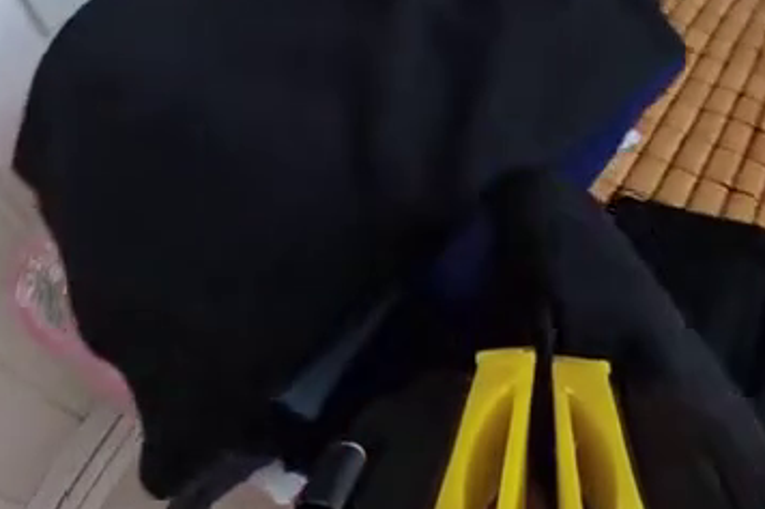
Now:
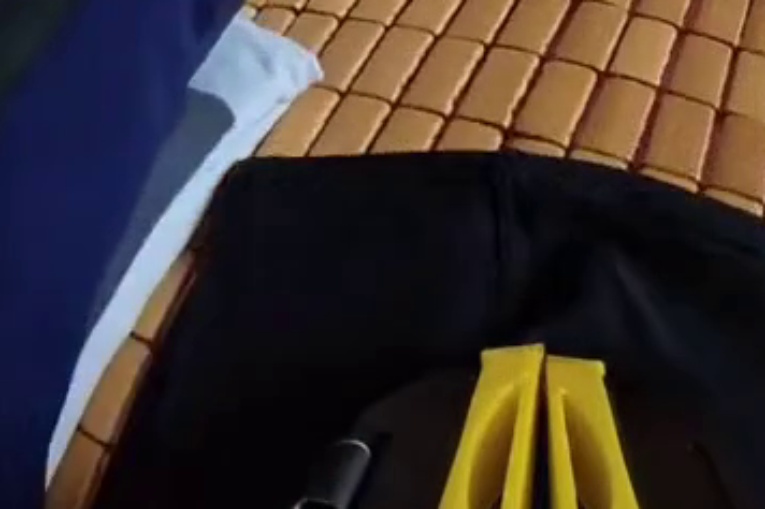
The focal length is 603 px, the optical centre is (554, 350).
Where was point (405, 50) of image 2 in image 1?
[669, 140]
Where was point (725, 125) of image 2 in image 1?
out of view
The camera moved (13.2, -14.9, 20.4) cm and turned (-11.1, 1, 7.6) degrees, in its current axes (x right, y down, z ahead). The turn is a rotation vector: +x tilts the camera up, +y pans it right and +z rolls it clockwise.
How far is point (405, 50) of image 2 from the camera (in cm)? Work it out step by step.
Match in image 1: (669, 140)
Lens distortion: too large to triangulate
Estimated depth: about 26.0 cm
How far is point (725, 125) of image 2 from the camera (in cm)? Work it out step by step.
Match in image 1: out of view, so can't triangulate
Estimated depth: about 24.5 cm
